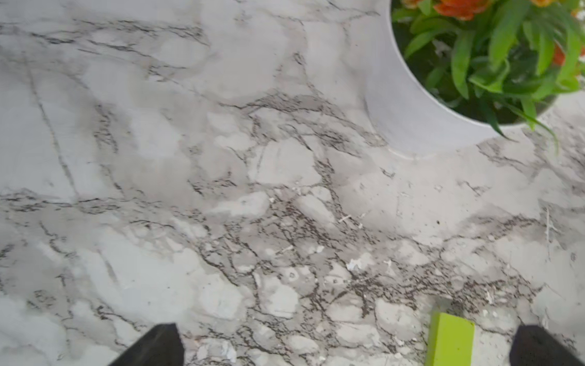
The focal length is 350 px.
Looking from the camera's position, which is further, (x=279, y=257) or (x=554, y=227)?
(x=554, y=227)

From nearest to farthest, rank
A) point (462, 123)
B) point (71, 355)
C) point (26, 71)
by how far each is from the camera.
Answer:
point (462, 123) < point (71, 355) < point (26, 71)

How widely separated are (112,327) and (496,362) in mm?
289

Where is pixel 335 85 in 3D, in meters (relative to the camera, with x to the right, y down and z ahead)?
(0.041, -0.085, 0.311)

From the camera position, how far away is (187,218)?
0.921 ft

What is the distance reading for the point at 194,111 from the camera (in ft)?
0.973

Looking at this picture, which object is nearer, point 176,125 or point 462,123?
point 462,123

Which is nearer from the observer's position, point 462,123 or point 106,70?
point 462,123

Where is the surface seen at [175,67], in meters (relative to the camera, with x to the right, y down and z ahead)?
(-0.096, -0.092, 0.303)

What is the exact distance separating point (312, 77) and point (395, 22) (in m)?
0.115

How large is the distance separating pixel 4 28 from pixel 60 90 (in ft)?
0.217

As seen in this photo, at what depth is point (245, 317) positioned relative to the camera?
27.1 centimetres

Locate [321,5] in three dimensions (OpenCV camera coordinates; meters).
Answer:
(0.029, -0.164, 0.327)

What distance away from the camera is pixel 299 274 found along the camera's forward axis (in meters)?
0.279

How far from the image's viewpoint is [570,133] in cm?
32.4

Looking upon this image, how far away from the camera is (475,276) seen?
0.289 metres

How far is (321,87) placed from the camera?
12.20 inches

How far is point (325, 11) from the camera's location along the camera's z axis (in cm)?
32.6

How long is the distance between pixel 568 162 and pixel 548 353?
0.334 metres

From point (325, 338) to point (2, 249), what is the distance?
228 millimetres

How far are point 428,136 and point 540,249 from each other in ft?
0.574

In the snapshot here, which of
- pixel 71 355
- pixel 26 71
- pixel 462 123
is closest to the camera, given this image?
pixel 462 123

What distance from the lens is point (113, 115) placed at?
0.954 feet
